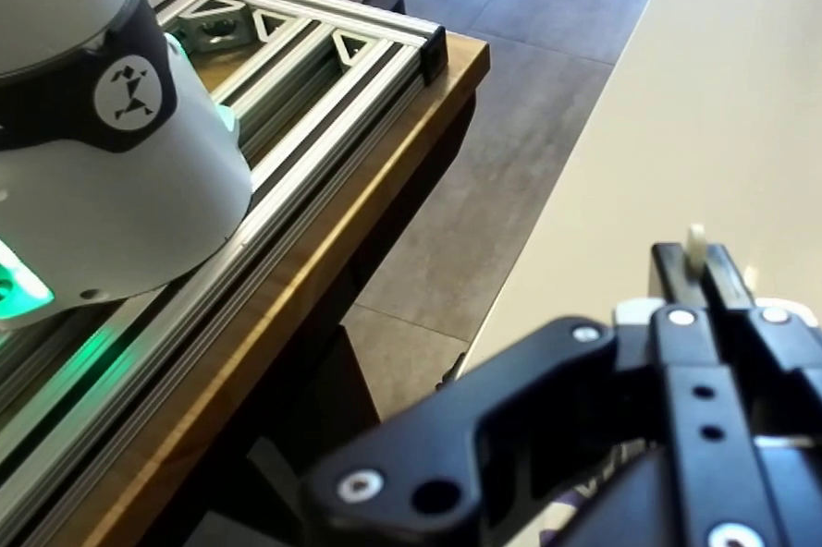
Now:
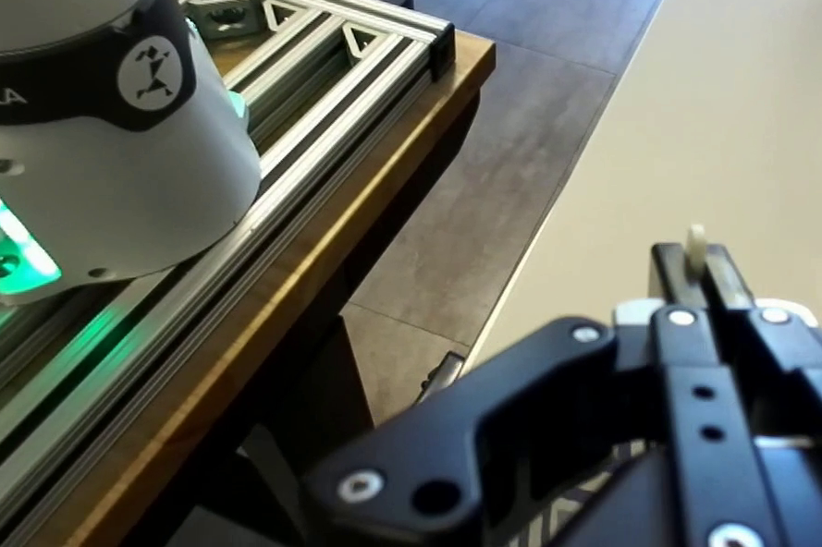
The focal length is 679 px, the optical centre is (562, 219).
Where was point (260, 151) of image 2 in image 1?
[251, 164]
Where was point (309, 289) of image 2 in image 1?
[306, 300]
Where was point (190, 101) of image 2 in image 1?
[172, 118]
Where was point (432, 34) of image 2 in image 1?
[422, 38]
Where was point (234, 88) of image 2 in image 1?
[224, 101]
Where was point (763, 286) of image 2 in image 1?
[762, 285]
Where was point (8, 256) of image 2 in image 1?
[1, 281]
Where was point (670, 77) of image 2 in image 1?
[661, 72]
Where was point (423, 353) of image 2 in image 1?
[437, 355]
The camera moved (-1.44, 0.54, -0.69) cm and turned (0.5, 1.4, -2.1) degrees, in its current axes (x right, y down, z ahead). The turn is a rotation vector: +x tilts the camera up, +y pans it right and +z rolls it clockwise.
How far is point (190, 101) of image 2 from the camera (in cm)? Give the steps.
Same point in image 1: (172, 118)
Lens distortion: small
Corrected for the turn = (172, 118) rotated by (-0.5, -1.4, 2.1) degrees = (154, 108)
Disparity in x = 154 - 190 = -36 px
Pixels from centre = 154 - 562 = -408 px
Depth = (focal length · move right - pixels from centre · move ahead) / disparity = (679 · (-1.44) - (-408) · (-0.69)) / (-36) = (-977.76 - 281.52) / (-36) = -1259.28 / (-36) = 35.0 cm
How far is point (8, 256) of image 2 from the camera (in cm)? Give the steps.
Same point in image 1: (1, 281)
Lens distortion: small
Corrected for the turn = (1, 281) rotated by (-0.5, -1.4, 2.1) degrees = (-30, 267)
Disparity in x = -30 - 8 = -38 px
Pixels from centre = -30 - 562 = -592 px
Depth = (focal length · move right - pixels from centre · move ahead) / disparity = (679 · (-1.44) - (-592) · (-0.69)) / (-38) = (-977.76 - 408.48) / (-38) = -1386.24 / (-38) = 36.5 cm
